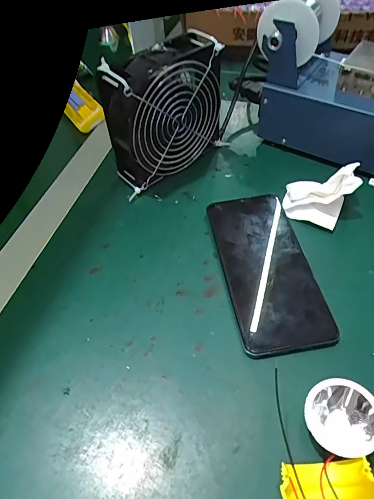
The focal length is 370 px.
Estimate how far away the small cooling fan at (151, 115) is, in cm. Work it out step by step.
Opposite edges: (210, 35), (129, 200)
Real size across the view ≈ 19.0 cm
Size in pixels = √((210 − 129)² + (200 − 35)²) = 184 px
Depth = focal length × real size / size in pixels = 370 × 19.0 / 184 = 38.2 cm
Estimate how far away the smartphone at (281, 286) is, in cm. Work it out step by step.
Opposite edges: (251, 196), (294, 351)
Real size across the view ≈ 14.1 cm
Size in pixels = √((294 − 251)² + (351 − 196)²) = 161 px
Depth = focal length × real size / size in pixels = 370 × 14.1 / 161 = 32.4 cm
